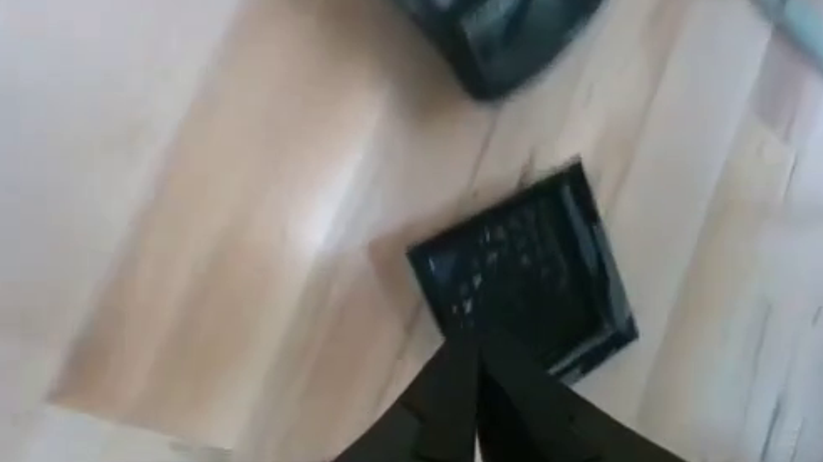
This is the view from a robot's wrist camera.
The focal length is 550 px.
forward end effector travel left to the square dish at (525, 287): 0.06 meters.
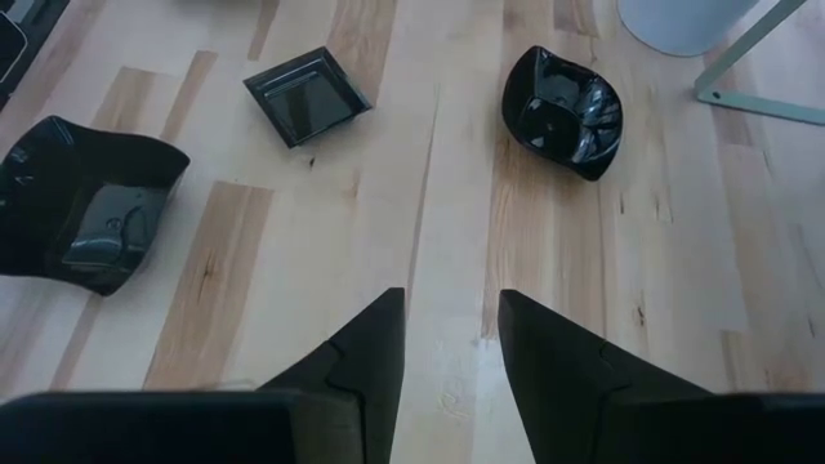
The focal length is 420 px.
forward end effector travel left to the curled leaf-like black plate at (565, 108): 0.21 meters.
